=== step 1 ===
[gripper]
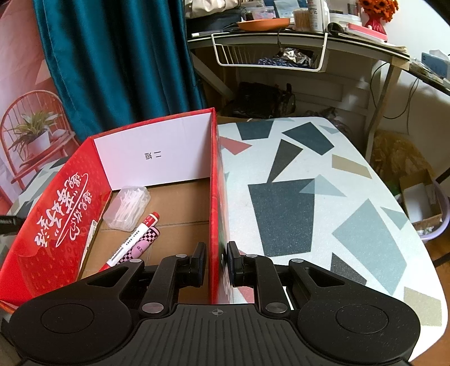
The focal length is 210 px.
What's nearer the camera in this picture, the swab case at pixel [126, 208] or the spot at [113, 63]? the swab case at pixel [126, 208]
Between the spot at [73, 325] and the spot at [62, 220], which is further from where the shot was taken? the spot at [62, 220]
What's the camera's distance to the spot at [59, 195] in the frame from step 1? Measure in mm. 226 millimeters
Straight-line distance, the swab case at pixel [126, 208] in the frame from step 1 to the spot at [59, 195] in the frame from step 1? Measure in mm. 112 millimeters
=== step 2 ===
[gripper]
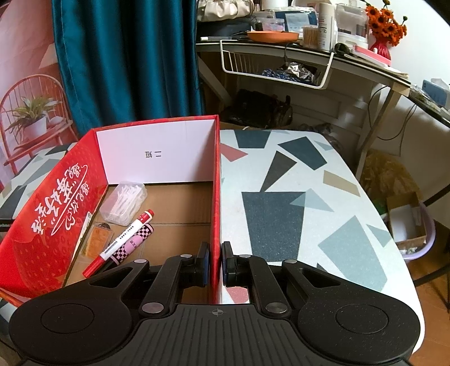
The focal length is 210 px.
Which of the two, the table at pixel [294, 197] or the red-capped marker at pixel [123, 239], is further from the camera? the table
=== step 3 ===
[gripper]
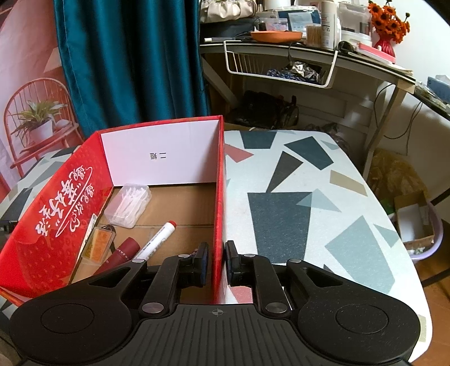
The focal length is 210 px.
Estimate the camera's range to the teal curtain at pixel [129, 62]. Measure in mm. 450 millimeters
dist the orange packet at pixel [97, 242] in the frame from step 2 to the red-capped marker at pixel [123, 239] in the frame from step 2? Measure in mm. 56 millimeters
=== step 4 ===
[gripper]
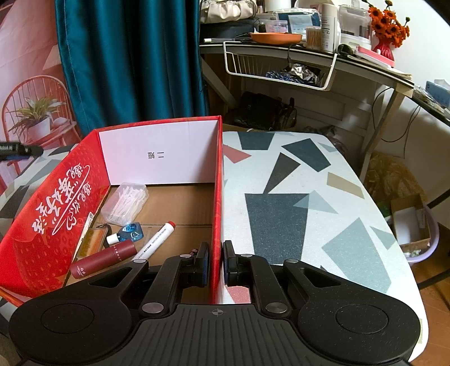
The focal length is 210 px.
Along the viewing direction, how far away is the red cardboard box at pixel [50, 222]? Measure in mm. 204 millimeters
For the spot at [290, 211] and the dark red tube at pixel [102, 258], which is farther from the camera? the spot at [290, 211]
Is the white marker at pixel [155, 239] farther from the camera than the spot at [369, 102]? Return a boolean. false
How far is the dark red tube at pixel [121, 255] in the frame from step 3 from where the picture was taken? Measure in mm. 211 millimeters
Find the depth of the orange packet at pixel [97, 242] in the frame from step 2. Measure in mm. 276 millimeters
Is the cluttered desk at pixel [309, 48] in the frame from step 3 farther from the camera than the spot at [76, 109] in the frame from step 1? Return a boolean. false
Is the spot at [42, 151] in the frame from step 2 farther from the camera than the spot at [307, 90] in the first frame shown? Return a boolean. false
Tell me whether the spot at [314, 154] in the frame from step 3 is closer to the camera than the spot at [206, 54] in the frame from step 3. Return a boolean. true
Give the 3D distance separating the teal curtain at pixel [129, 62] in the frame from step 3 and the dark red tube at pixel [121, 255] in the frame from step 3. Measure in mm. 508 millimeters
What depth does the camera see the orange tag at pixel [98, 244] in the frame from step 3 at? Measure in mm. 279 millimeters
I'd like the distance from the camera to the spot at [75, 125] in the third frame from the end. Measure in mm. 530 millimeters
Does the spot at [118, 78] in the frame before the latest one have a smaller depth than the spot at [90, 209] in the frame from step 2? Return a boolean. false
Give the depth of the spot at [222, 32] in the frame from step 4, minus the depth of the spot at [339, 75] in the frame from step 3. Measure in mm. -175 millimeters
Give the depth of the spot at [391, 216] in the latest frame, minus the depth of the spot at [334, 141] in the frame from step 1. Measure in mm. 184 millimeters
